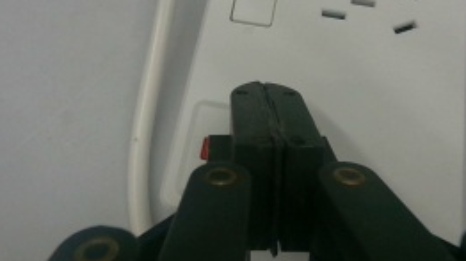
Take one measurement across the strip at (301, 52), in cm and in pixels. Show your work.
True span ≈ 8.6 cm
Edge pixels: (197, 49), (465, 59)
Span in the image = √((465 - 197)² + (59 - 49)²) = 268 px
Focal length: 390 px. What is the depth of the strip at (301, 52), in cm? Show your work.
Distance from the camera = focal length · true span / span in the image = 390 · 8.6 / 268 = 12.5 cm
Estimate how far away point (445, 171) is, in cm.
11.2
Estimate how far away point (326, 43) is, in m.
0.125
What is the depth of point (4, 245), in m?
0.133
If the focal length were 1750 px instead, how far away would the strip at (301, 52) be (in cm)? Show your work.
Distance from the camera = focal length · true span / span in the image = 1750 · 8.6 / 268 = 56.2 cm
